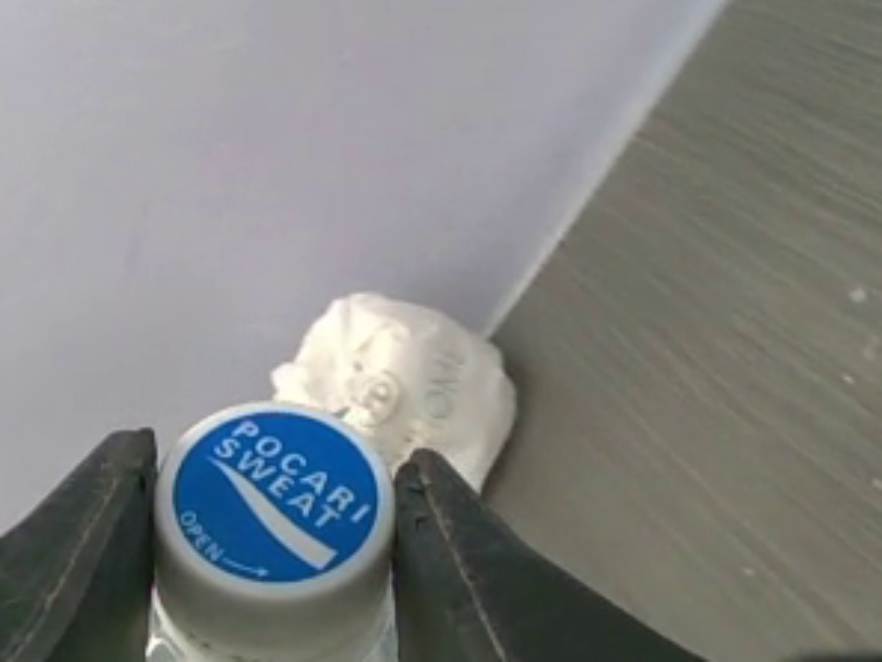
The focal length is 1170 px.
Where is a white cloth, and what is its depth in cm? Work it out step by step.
Location: (399, 369)
Edges: (311, 327), (503, 440)
Apparent size = sqrt((503 - 311)**2 + (440 - 327)**2) = 223 px
Real size ~ 14.0 cm
Distance from the camera = focal length * real size / apparent size = 1170 * 14.0 / 223 = 73.5 cm
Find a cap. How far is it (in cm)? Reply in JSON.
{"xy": [274, 515], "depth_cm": 13.2}
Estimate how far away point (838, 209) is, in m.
0.585
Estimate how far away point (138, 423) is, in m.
0.824
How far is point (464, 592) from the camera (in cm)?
9.3
